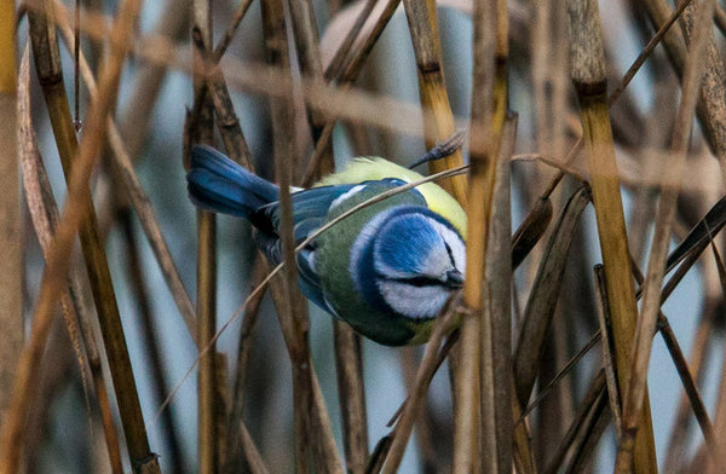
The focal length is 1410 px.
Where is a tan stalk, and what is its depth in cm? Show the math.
Pixel: (138, 198)
Opposite edges: (61, 17), (194, 339)
Span in the image = sqrt((194 - 61)**2 + (339 - 17)**2) = 348 px
Physical span ~ 11.2 cm
Distance = focal length * physical span / span in the image = 1410 * 11.2 / 348 = 45.4 cm
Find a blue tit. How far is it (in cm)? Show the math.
Pixel: (358, 248)
Opposite edges: (191, 168), (460, 287)
Span in the image = sqrt((460 - 191)**2 + (287 - 168)**2) = 294 px
Physical span ~ 10.2 cm
Distance = focal length * physical span / span in the image = 1410 * 10.2 / 294 = 48.9 cm
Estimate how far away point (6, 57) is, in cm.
31.8
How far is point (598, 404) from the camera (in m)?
0.388
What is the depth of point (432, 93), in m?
0.415
